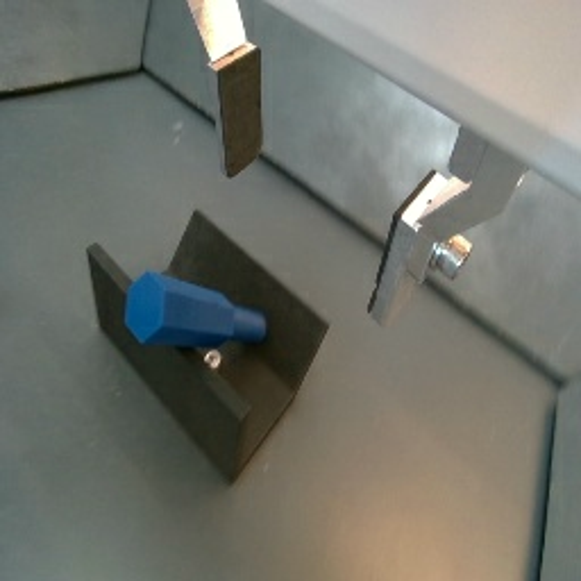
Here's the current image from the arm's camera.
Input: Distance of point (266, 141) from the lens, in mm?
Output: 406 millimeters or so.
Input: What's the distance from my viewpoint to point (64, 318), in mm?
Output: It's about 230 millimeters away.
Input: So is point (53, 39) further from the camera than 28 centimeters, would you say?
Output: yes
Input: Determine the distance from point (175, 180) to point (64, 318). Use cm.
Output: Roughly 15.8 centimeters.
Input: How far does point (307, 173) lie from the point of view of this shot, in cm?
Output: 38.4 centimeters, roughly.
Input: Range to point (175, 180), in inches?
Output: About 13.8 inches from the camera.
